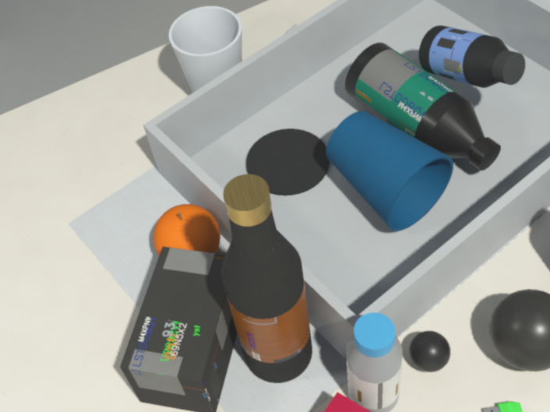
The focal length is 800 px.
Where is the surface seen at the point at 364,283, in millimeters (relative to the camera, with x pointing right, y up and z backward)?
(82, -71, -731)

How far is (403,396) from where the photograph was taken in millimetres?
669

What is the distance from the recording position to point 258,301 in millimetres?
573

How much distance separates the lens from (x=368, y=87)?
80.8cm

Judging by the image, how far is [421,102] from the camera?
772 mm

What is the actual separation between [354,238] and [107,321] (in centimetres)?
24.3

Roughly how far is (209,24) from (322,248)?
280 millimetres

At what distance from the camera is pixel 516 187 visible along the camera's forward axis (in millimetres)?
690

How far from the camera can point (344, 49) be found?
906 millimetres

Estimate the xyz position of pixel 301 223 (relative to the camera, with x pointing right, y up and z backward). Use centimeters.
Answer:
(2.6, -1.7, -77.7)

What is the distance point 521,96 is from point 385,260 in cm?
25.3

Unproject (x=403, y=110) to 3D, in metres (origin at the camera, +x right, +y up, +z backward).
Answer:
(0.125, 0.094, -0.783)

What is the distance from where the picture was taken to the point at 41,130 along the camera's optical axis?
2.917 feet

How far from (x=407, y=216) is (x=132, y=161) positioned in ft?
0.969

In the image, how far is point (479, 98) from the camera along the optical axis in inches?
33.50

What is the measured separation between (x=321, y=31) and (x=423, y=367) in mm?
382

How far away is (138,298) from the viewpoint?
74.8 centimetres

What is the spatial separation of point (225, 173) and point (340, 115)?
0.458 ft
